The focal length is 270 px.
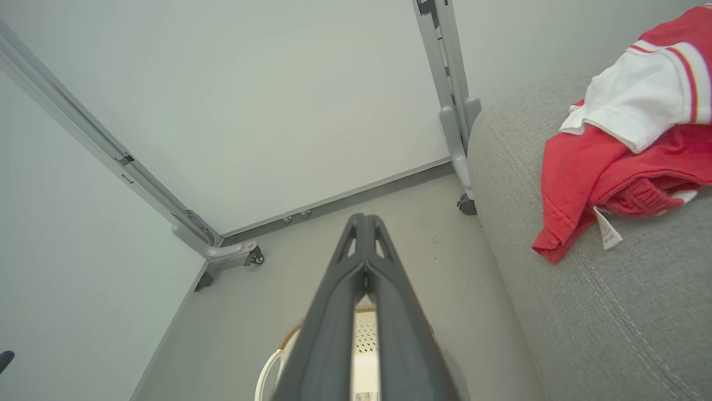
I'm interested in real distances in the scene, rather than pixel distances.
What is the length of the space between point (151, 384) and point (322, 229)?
2.292 ft

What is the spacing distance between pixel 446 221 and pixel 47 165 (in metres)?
1.037

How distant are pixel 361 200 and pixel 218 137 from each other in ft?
1.687

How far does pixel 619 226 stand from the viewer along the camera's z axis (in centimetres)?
22.3

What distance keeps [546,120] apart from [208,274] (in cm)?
113.7

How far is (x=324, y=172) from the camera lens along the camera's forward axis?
90.2 cm

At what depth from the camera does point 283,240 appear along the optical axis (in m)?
1.039

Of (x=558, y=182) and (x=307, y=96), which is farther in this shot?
(x=307, y=96)

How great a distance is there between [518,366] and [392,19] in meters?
0.754

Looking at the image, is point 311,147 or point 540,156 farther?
point 311,147

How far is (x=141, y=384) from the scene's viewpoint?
2.279 ft

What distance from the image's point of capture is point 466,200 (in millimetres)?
726

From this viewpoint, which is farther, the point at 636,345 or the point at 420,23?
the point at 420,23

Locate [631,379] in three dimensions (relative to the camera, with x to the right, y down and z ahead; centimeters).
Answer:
(19.6, 12.7, 18.1)

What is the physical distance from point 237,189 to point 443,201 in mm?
691

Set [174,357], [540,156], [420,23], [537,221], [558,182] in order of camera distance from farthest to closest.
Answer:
[174,357] > [420,23] > [540,156] > [537,221] > [558,182]

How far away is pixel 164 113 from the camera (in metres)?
0.793

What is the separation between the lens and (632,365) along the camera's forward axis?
182 millimetres

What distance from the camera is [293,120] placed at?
2.608 ft

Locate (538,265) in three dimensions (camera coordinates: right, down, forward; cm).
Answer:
(19.3, 6.9, 28.4)

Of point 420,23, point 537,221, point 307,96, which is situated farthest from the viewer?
point 307,96

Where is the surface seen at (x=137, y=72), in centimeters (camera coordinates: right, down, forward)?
(-58.7, -34.5, 71.8)

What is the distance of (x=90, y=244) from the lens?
2.251 ft
